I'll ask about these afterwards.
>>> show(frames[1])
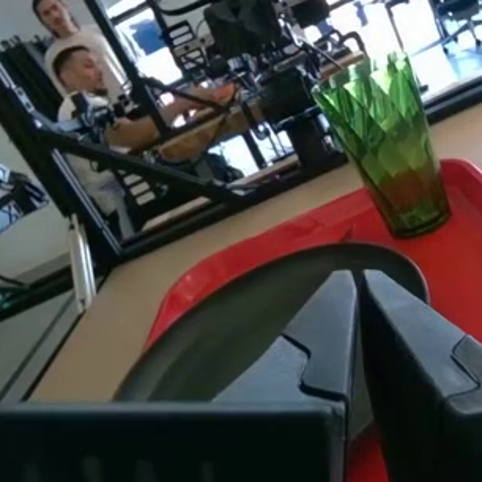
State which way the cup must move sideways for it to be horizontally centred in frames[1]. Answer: left
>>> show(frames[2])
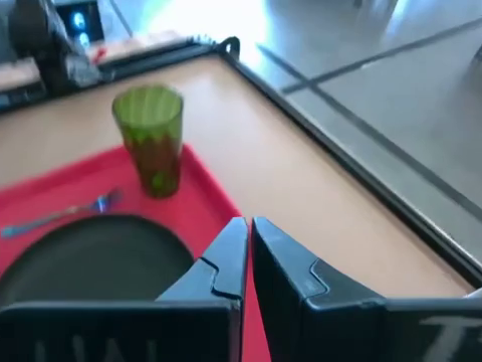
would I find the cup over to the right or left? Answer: left
